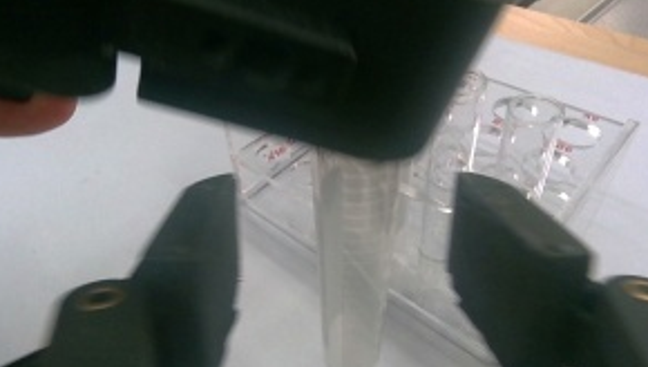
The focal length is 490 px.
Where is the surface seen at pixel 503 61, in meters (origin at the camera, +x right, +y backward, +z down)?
(0.130, -0.362, -0.088)

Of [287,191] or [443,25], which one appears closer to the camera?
[443,25]

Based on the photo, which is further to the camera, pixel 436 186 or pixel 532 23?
pixel 532 23

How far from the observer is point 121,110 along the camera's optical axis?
342 mm

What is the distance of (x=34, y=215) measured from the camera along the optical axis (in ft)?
0.878

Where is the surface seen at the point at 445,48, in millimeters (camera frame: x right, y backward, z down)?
(13, -54, -15)

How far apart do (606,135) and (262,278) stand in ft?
0.507

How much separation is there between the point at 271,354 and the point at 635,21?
217.5 centimetres

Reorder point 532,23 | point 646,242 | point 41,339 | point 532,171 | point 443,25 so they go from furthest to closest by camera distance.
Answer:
point 532,23 → point 646,242 → point 41,339 → point 532,171 → point 443,25

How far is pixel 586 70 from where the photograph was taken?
13.64 inches

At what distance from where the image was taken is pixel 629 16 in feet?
6.307

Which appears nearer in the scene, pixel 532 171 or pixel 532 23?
pixel 532 171

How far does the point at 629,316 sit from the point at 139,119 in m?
0.324

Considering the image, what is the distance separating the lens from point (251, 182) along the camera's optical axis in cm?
27.7

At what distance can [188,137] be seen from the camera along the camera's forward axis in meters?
0.316

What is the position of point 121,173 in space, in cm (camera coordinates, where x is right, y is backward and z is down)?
(-12.3, -29.2, -0.6)

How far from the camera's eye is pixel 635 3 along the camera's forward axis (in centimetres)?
200.4

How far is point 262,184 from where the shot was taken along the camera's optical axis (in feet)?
0.898

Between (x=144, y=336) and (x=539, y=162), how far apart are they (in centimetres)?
15.3

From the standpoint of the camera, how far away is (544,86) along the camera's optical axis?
1.104 feet

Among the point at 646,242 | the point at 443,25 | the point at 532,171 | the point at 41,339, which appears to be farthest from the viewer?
the point at 646,242

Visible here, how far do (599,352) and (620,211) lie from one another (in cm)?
21.4

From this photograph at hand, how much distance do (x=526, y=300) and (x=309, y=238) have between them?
6.83 inches
